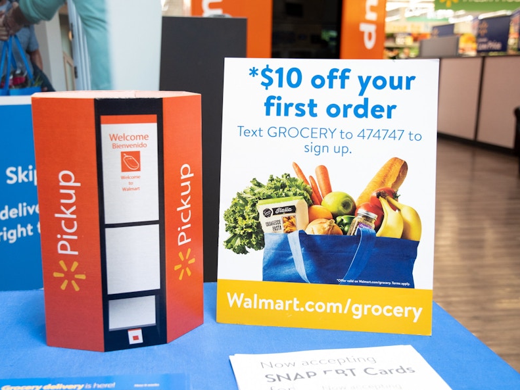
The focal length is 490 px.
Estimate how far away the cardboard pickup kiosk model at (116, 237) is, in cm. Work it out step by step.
Endpoints: (114, 91), (122, 350)
Actual size ≈ 36.7 cm
Apparent size = sqrt((122 - 114)^2 + (350 - 91)^2) = 259 px
Distance from the camera = focal length * actual size / apparent size = 490 * 36.7 / 259 = 69.4 cm
